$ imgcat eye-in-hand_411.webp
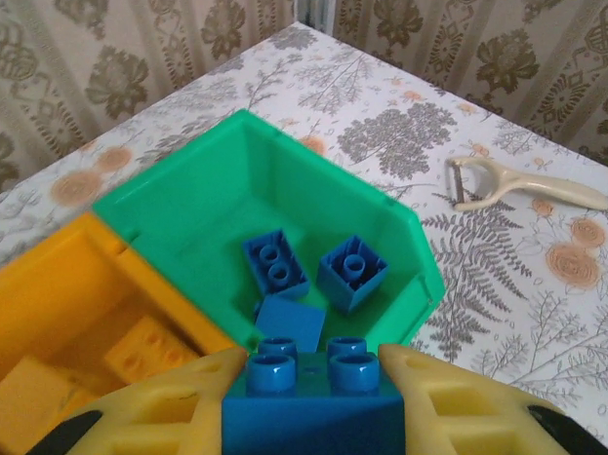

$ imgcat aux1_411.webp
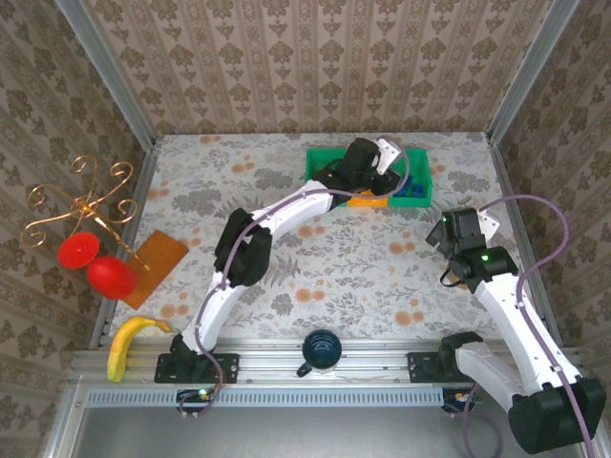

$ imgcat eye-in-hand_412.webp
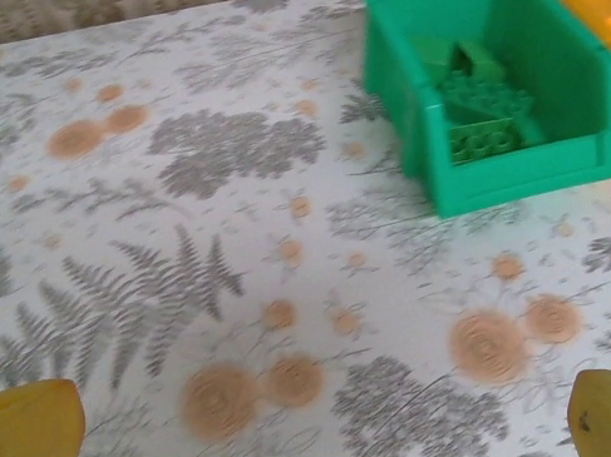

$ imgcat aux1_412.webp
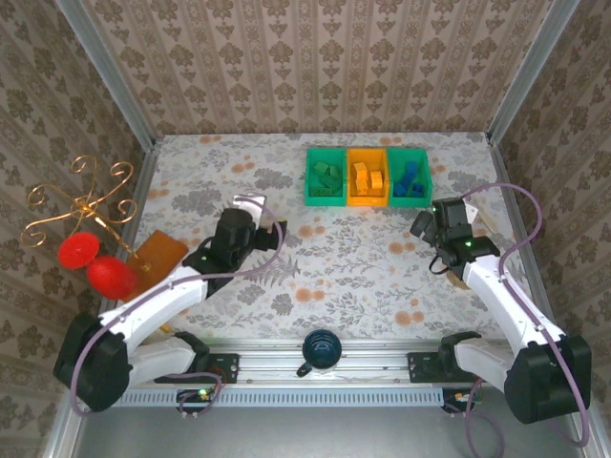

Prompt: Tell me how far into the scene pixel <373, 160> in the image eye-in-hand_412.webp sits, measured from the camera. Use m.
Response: 0.346 m

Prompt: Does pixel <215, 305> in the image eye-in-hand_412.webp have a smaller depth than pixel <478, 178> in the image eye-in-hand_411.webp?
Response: Yes

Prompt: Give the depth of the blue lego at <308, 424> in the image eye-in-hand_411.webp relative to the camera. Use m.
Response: 0.064 m

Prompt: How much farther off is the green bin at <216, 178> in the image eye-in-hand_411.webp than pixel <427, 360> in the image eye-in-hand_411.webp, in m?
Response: 0.190 m

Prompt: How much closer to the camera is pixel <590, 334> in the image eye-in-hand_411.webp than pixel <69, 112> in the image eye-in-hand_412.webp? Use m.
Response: 0.133 m

